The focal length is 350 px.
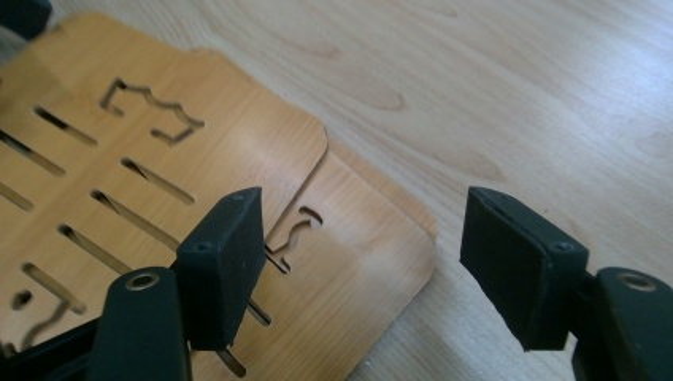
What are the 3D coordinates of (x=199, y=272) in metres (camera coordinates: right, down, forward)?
(-0.025, 0.015, 0.064)

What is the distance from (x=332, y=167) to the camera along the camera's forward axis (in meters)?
0.13

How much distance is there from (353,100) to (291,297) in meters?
0.09

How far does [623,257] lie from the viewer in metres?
0.12

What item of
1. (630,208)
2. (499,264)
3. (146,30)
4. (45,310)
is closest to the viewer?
(499,264)

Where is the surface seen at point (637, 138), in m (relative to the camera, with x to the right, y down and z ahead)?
(0.126, -0.021, 0.143)

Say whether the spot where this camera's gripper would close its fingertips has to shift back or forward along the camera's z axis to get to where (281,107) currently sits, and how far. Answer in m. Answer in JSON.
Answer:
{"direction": "forward", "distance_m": 0.028}

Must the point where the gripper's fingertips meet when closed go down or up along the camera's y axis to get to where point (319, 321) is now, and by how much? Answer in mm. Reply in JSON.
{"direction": "down", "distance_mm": 34}

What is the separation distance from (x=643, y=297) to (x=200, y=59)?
16.4 centimetres

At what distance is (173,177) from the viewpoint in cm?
12.6

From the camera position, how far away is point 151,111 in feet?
0.46

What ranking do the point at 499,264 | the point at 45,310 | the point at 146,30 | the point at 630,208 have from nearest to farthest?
the point at 499,264
the point at 45,310
the point at 630,208
the point at 146,30

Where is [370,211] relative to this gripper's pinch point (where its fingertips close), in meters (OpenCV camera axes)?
(0.003, 0.001, 0.008)

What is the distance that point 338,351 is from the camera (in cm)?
10.2

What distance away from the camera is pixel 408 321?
0.11m

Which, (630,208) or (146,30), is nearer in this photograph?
(630,208)

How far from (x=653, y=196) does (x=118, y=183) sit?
20.3cm

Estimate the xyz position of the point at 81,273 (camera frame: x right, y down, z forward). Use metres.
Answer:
(-0.083, 0.027, 0.112)

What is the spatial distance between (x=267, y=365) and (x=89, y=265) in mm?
68

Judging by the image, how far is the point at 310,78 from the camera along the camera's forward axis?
0.512ft

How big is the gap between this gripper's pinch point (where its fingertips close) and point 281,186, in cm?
3.2

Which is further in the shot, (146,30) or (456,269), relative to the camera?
(146,30)

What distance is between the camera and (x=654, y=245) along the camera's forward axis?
125 mm

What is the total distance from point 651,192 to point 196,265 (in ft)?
0.54

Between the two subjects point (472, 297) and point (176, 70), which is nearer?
point (472, 297)

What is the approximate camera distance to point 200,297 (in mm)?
65
